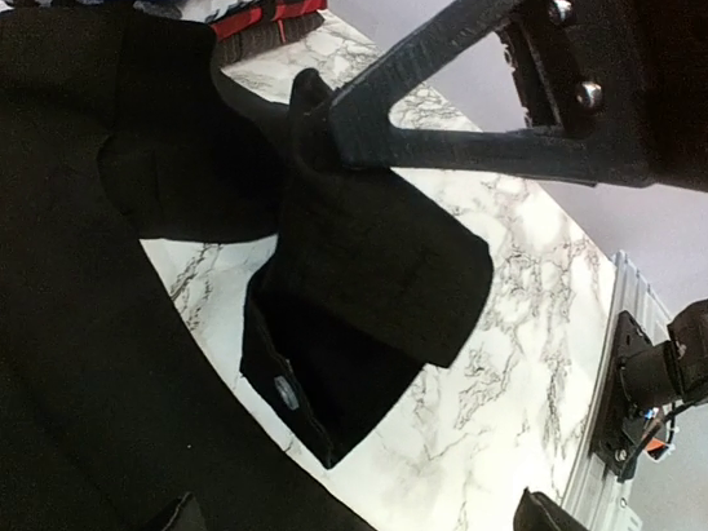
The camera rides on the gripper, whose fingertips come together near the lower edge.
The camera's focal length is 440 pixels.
**Question:** Along the approach direction, how far is the cloth at (84,411) past the fingertips? In cm, please.
**Answer:** 8.2

**Question:** left shift needed to align gripper with the cloth at (84,411)?
**Answer:** Yep

